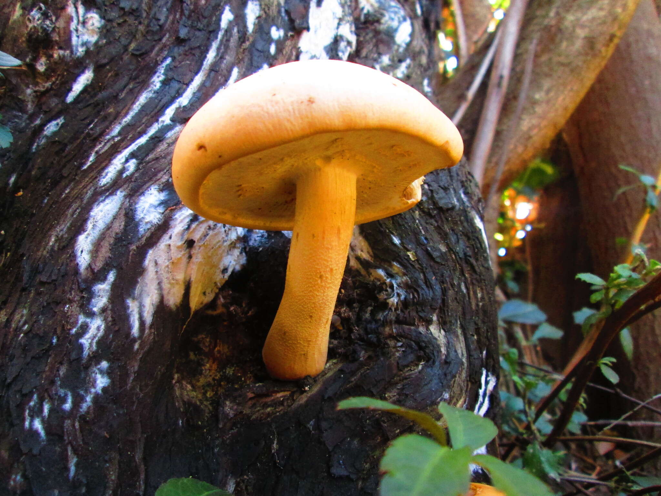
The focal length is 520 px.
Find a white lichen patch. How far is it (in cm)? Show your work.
Pixel: (172, 107)
Endpoints: (105, 185), (233, 16)
Apparent size = √((233 - 105)² + (185 - 16)²) = 212 px
True size ≈ 8.0 cm
Depth = focal length · true size / apparent size = 520 · 8.0 / 212 = 19.6 cm
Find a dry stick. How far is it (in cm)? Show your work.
Pixel: (476, 80)
Endpoints: (454, 124), (502, 31)
Apparent size = √((502 - 454)² + (124 - 31)²) = 105 px
True size ≈ 7.2 cm
Depth = focal length · true size / apparent size = 520 · 7.2 / 105 = 35.7 cm
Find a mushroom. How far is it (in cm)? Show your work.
Pixel: (309, 176)
Endpoints: (269, 372), (349, 63)
Apparent size = √((349 - 269)² + (372 - 63)²) = 319 px
True size ≈ 9.3 cm
Depth = focal length · true size / apparent size = 520 · 9.3 / 319 = 15.2 cm
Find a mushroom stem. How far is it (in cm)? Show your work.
Pixel: (313, 272)
Endpoints: (289, 379), (337, 159)
Apparent size = √((337 - 289)² + (379 - 159)²) = 225 px
True size ≈ 7.1 cm
Depth = focal length · true size / apparent size = 520 · 7.1 / 225 = 16.4 cm
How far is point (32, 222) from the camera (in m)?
0.179
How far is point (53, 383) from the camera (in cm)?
15.1
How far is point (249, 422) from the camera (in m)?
0.162
